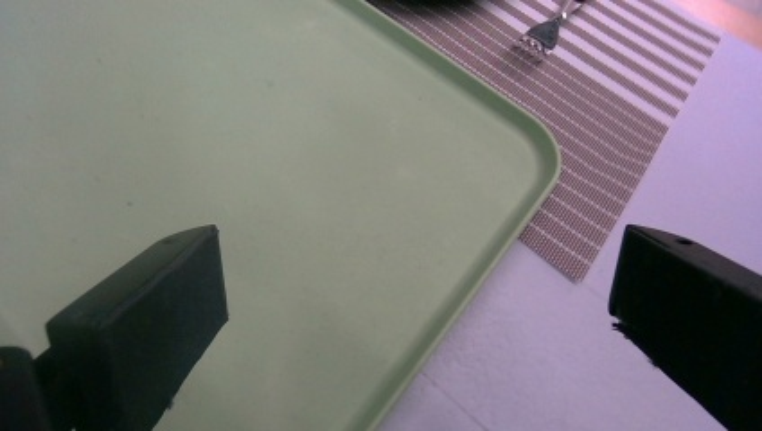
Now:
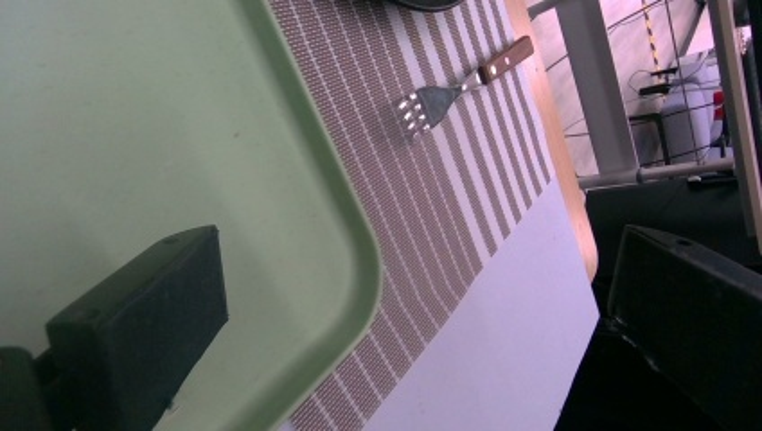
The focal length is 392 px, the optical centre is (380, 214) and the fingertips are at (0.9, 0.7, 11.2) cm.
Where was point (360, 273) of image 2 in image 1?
[537, 148]
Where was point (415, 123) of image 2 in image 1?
[536, 53]
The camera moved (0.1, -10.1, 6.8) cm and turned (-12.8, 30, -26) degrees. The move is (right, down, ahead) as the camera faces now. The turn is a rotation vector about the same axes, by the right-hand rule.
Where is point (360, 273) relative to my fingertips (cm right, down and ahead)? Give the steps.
Same point in image 1: (537, 148)
Lens distortion: small
Corrected for the turn = (537, 148) rotated by (12.8, -30, 26) degrees = (364, 93)
Parallax in y = 93 − 273 = -180 px
Pixels from centre = 93 − 214 = -121 px
Depth = (focal length × move down − pixels from centre × move ahead) ÷ parallax = (392 × (-10.1) − (-121) × 6.8) ÷ (-180) = (-3959.2 − (-822.8)) ÷ (-180) = -3136.4 ÷ (-180) = 17.4 cm
Right of the camera = (x − centre x) × depth ÷ focal length = (360 − 380) × 17.4 ÷ 392 = -0.9 cm
Down from the camera = (y − centre y) × depth ÷ focal length = (273 − 214) × 17.4 ÷ 392 = 2.6 cm
Offset = (right, down, depth) − fingertips = (-0.9, 2.6, 17.4) − (0.9, 0.7, 11.2) = (-1.8, 1.9, 6.2) cm
Between the fingers? no
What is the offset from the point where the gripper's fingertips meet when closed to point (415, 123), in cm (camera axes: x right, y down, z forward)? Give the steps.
Same point in image 1: (536, 53)
Lens distortion: small
Corrected for the turn = (536, 53) rotated by (12.8, -30, 26) degrees = (407, 8)
Parallax in y = 8 − 123 = -115 px
Pixels from centre = 8 − 214 = -206 px
Depth = (focal length × move down − pixels from centre × move ahead) ÷ parallax = (392 × (-10.1) − (-206) × 6.8) ÷ (-115) = (-3959.2 − (-1400.8)) ÷ (-115) = -2558.4 ÷ (-115) = 22.2 cm
Right of the camera = (x − centre x) × depth ÷ focal length = (415 − 380) × 22.2 ÷ 392 = 2.0 cm
Down from the camera = (y − centre y) × depth ÷ focal length = (123 − 214) × 22.2 ÷ 392 = -5.2 cm
Offset = (right, down, depth) − fingertips = (2.0, -5.2, 22.2) − (0.9, 0.7, 11.2) = (1.1, -5.9, 11.0) cm
Between the fingers? no
